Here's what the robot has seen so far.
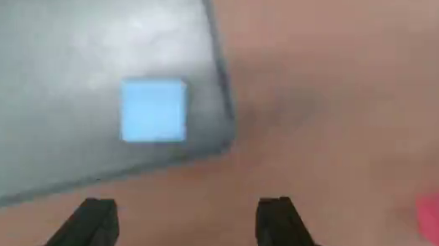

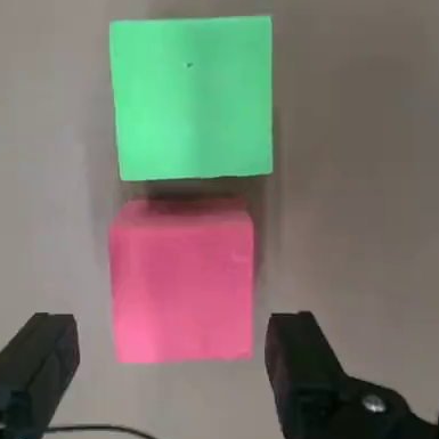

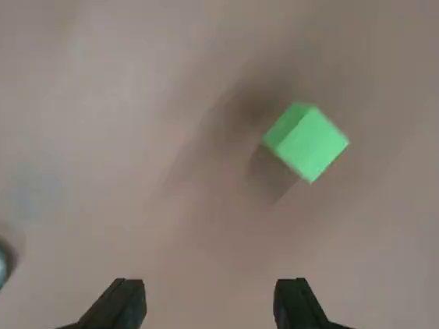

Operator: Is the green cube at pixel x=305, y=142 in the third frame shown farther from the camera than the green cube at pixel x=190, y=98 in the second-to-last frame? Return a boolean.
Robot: true
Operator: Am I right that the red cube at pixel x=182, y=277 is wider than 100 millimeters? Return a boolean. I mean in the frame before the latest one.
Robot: false
